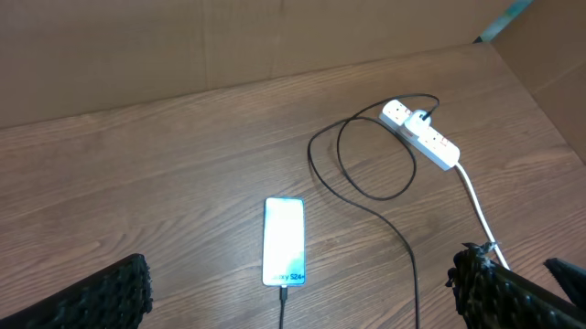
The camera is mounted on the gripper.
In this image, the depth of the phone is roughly 54 cm.
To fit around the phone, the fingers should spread 7 cm.
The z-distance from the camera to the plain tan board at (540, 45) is 83 cm.
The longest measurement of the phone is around 16 cm.
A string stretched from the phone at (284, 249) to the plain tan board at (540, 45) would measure 91 cm.
